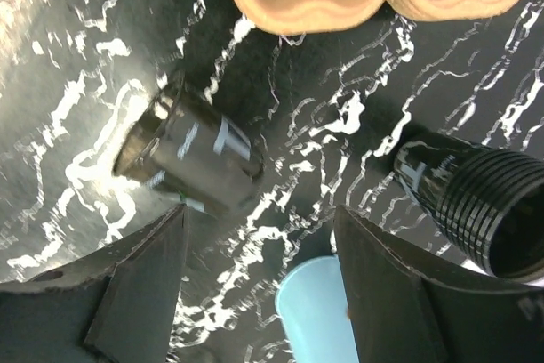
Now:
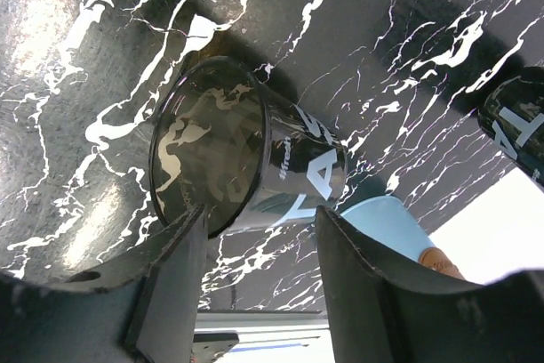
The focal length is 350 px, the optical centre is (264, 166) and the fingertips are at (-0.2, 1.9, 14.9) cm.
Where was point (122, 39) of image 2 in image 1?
[90, 112]
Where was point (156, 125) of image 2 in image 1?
[112, 170]
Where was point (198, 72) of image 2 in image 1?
[135, 131]
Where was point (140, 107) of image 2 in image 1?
[101, 156]
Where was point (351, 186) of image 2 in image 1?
[293, 242]
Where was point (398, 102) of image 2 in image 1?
[309, 162]
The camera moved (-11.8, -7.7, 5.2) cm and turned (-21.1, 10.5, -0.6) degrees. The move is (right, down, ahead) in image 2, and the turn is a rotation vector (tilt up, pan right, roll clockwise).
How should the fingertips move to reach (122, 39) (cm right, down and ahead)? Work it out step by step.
In image 1: (90, 112)
Lens distortion: small
Corrected for the turn = (90, 112) rotated by (21.1, -10.5, 0.6) degrees = (-35, -57)
Disparity in x = -35 − 122 = -157 px
Pixels from centre = -35 − 264 = -299 px
Depth = (focal length × move right − pixels from centre × move ahead) ÷ disparity = (350 × (-11.8) − (-299) × 5.2) ÷ (-157) = (-4130 − (-1554.8)) ÷ (-157) = -2575.2 ÷ (-157) = 16.4 cm
Right of the camera ≈ -6.8 cm
Down from the camera ≈ -6.0 cm
From the fingertips = (right, down, depth) − fingertips = (-6.8, -6.0, 16.4) − (-0.2, 1.9, 14.9) = (-6.6, -7.9, 1.5) cm
Between the fingers? no
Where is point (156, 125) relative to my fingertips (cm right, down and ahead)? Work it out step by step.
In image 1: (112, 170)
Lens distortion: small
Corrected for the turn = (112, 170) rotated by (21.1, -10.5, 0.6) degrees = (13, 25)
Disparity in x = 13 − 156 = -143 px
Pixels from centre = 13 − 264 = -251 px
Depth = (focal length × move right − pixels from centre × move ahead) ÷ disparity = (350 × (-11.8) − (-251) × 5.2) ÷ (-143) = (-4130 − (-1305.2)) ÷ (-143) = -2824.8 ÷ (-143) = 19.8 cm
Right of the camera = (x − centre x) × depth ÷ focal length = (156 − 264) × 19.8 ÷ 350 = -6.1 cm
Down from the camera = (y − centre y) × depth ÷ focal length = (125 − 166) × 19.8 ÷ 350 = -2.3 cm
From the fingertips = (right, down, depth) − fingertips = (-6.1, -2.3, 19.8) − (-0.2, 1.9, 14.9) = (-5.9, -4.2, 4.9) cm
Between the fingers? no
